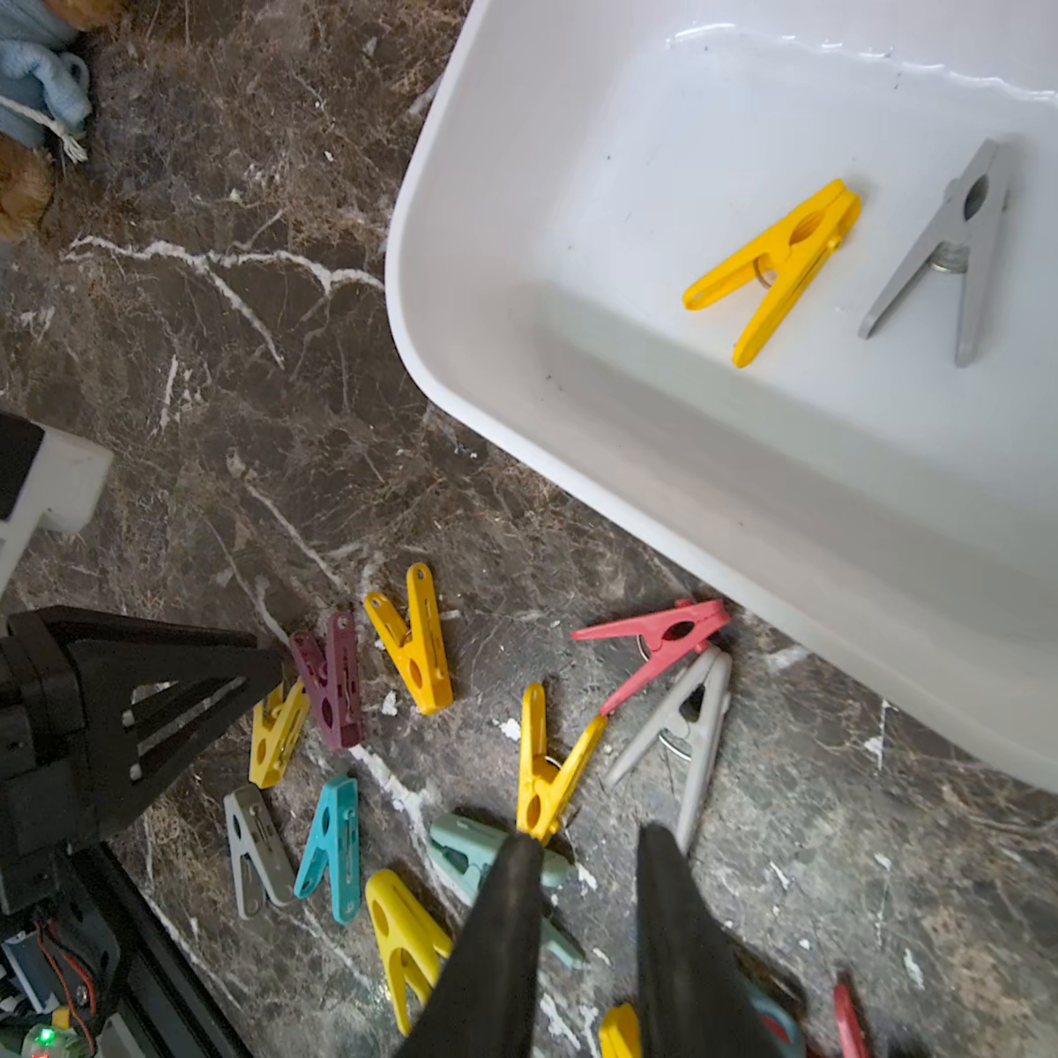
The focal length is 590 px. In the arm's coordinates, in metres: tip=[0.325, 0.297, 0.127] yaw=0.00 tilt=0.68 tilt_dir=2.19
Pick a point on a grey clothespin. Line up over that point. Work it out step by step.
Grey clothespin: pixel (690, 736)
Where the gripper would land: (588, 864)
Offset right in the image ≈ -0.011 m (measured parallel to the ground, though from here the point appears right of the landing spot)
Offset up in the image ≈ -0.005 m (measured parallel to the ground, though from here the point appears above the landing spot)
Image right, in the arm's axes = (cos(yaw), sin(yaw)) = (cos(0.00), sin(0.00)) = (1.000, 0.000)
Image up, in the arm's axes = (-sin(yaw), cos(yaw)) = (0.000, 1.000)
Move = offset right × image right + offset up × image up = -0.011 × (1.000, 0.000) + (-0.005) × (0.000, 1.000) = (-0.011, -0.005) m
Target = tip + move = (0.325, 0.297) + (-0.011, -0.005) = (0.314, 0.292) m
Length of the move = √((-0.011)² + (-0.005)²) = 0.012 m
Lined up to begin with (within 0.02 m)? 0.012 < 0.02, so yes
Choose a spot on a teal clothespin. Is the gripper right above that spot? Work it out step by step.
Teal clothespin: pixel (332, 846)
Where the gripper would land: (588, 864)
Offset right in the image ≈ -0.171 m
Offset up in the image ≈ -0.068 m (measured parallel to the ground, though from here the point appears above the landing spot)
Image right, in the arm's axes = (cos(yaw), sin(yaw)) = (cos(0.00), sin(0.00)) = (1.000, 0.000)
Image up, in the arm's axes = (-sin(yaw), cos(yaw)) = (0.000, 1.000)
Move = offset right × image right + offset up × image up = -0.171 × (1.000, 0.000) + (-0.068) × (0.000, 1.000) = (-0.171, -0.068) m
Target = tip + move = (0.325, 0.297) + (-0.171, -0.068) = (0.154, 0.229) m
Length of the move = √((-0.171)² + (-0.068)²) = 0.184 m
Lined up (within 0.02 m)? 0.184 ≥ 0.02, so no
